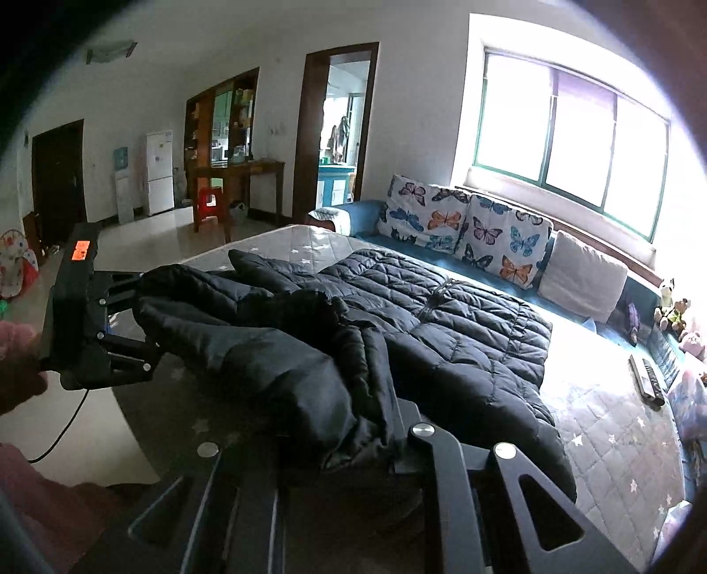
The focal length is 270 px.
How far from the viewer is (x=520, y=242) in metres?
1.324

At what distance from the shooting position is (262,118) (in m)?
2.228

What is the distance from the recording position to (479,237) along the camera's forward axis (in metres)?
1.459

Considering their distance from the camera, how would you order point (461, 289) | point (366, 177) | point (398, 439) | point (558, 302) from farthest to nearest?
point (366, 177) → point (558, 302) → point (461, 289) → point (398, 439)

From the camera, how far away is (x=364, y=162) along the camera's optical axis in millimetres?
2031

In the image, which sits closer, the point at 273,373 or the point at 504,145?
the point at 273,373

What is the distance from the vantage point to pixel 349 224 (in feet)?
4.806

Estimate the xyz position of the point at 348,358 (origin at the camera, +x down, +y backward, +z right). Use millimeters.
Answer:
(21, -94, -2)

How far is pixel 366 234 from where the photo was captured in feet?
5.466

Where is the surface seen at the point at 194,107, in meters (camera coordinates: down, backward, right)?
(-2.781, -2.592, -2.303)

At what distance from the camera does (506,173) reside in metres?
2.201

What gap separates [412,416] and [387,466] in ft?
0.075

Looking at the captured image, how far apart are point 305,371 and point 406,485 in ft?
0.157

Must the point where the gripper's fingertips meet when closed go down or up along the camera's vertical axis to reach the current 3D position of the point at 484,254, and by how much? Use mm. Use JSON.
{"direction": "up", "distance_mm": 313}

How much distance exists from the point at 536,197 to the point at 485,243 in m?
1.254

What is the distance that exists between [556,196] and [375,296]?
2585 mm

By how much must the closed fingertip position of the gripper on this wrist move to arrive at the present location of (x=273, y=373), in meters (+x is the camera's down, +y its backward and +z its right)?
(-0.013, 0.048, -0.027)

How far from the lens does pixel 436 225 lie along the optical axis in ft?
5.229

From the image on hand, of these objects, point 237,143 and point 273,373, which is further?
point 237,143

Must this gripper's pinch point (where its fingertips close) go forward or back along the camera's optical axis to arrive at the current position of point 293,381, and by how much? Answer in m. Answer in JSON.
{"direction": "back", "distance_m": 0.050}

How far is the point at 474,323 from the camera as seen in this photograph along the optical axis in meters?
0.327

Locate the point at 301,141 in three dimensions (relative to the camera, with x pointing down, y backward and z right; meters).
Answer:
(-1.472, -2.129, -0.485)

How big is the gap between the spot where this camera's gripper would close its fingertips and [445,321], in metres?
0.233

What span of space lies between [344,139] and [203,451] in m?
3.611

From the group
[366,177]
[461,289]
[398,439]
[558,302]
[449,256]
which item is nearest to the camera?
[398,439]

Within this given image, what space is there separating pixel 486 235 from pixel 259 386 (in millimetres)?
1640

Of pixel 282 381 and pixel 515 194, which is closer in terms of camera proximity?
pixel 282 381
